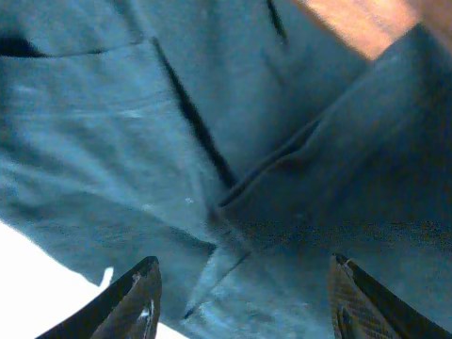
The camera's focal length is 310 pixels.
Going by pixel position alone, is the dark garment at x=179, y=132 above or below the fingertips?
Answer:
above
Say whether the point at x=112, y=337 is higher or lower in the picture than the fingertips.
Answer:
lower
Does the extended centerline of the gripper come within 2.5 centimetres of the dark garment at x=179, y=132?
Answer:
nope
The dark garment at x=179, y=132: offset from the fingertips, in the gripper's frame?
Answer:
left: 2.8 centimetres, then up: 2.9 centimetres, then forward: 5.8 centimetres
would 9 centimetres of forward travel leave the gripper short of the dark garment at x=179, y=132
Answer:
nope
